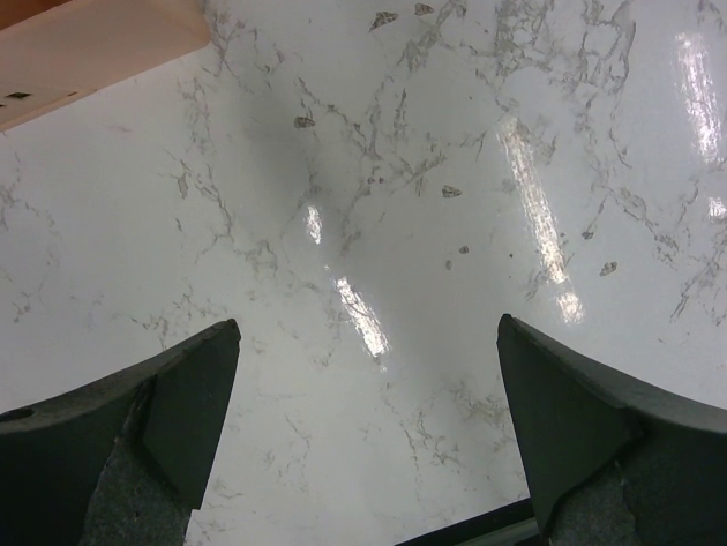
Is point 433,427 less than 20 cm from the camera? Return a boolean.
false

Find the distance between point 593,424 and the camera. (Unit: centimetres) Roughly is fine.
8 cm

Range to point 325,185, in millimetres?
242 mm

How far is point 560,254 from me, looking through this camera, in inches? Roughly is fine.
10 in

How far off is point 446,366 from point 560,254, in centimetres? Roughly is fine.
9 cm

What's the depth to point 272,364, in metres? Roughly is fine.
0.27 m

